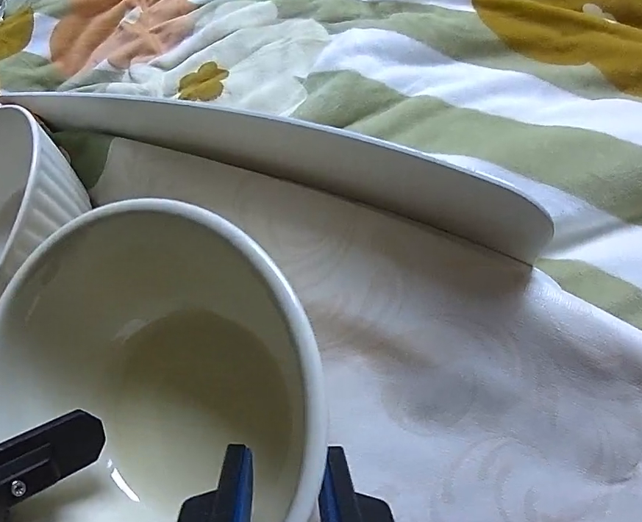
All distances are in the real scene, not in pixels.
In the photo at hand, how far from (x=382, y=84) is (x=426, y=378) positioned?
0.328m

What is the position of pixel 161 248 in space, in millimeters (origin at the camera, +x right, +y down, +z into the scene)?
(-46, -5, 126)

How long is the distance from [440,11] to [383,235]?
0.386 meters

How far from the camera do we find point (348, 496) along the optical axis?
0.086 metres

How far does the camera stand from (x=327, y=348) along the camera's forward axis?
5.71 inches

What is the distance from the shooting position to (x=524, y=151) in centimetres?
33.3

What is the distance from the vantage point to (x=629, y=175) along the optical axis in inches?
11.93

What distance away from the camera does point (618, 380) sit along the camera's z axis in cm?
12.1

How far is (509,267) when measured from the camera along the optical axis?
136 mm

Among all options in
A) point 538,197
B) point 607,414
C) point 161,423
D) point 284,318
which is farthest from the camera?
point 538,197

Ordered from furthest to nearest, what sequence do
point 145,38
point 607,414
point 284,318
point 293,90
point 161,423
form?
point 145,38, point 293,90, point 161,423, point 607,414, point 284,318

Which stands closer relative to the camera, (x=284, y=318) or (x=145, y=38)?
(x=284, y=318)

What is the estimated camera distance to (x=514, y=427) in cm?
12.6

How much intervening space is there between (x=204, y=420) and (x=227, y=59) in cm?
43.4

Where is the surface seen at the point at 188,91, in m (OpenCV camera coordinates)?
(-0.142, -0.196, 0.468)

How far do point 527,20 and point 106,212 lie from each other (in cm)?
46.3

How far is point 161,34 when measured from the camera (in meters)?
0.515

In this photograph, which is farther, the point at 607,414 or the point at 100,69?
the point at 100,69

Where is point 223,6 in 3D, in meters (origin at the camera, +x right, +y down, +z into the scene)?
(-0.113, -0.329, 0.499)

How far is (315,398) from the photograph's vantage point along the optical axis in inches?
3.52

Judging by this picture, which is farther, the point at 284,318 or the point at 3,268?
the point at 3,268

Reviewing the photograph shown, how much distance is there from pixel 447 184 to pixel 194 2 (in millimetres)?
550

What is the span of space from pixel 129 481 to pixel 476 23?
480 millimetres
